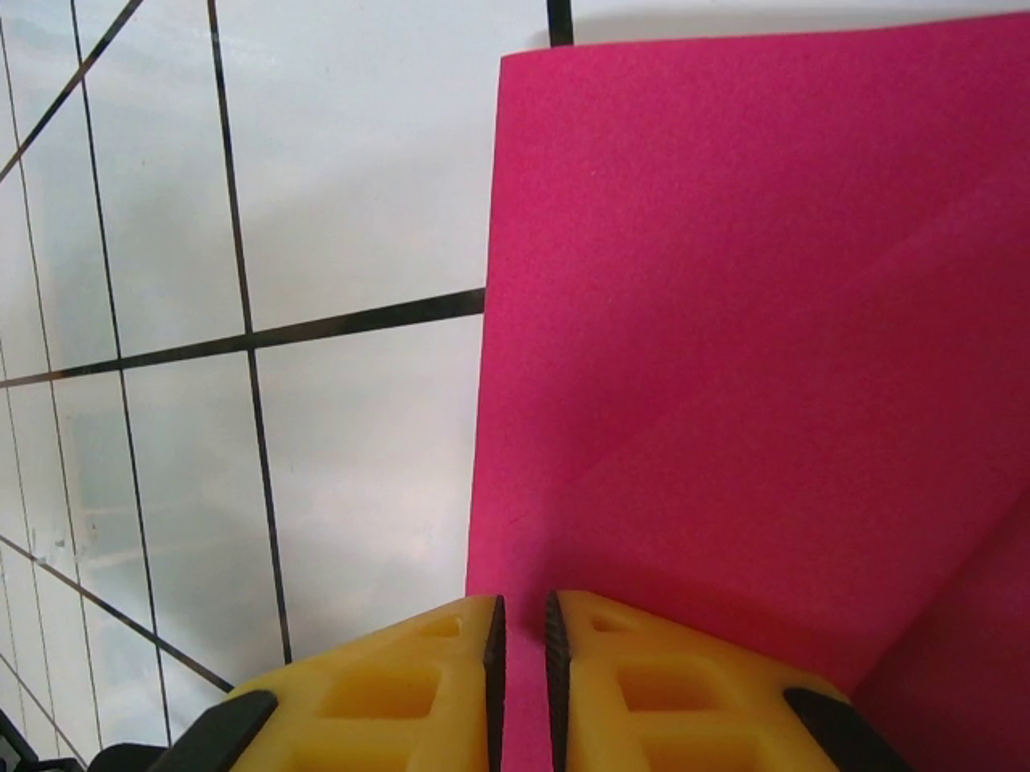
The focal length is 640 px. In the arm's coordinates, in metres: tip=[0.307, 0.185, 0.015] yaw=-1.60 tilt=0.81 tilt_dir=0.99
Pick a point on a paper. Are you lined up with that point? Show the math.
Paper: pixel (725, 322)
Spot straight below the gripper: (538, 622)
Offset right in the image ≈ 0.030 m
Offset up in the image ≈ 0.043 m
Image right, in the arm's axes = (cos(yaw), sin(yaw)) = (cos(-1.60), sin(-1.60)) = (-0.029, -1.000)
Image up, in the arm's axes = (-sin(yaw), cos(yaw)) = (1.000, -0.029)
Move = offset right × image right + offset up × image up = 0.030 × (-0.029, -1.000) + 0.043 × (1.000, -0.029) = (0.042, -0.031) m
Target = tip + move = (0.307, 0.185) + (0.042, -0.031) = (0.349, 0.154) m
Length of the move = √(0.042² + (-0.031)²) = 0.052 m
Lined up (within 0.02 m)? 0.052 ≥ 0.02, so no
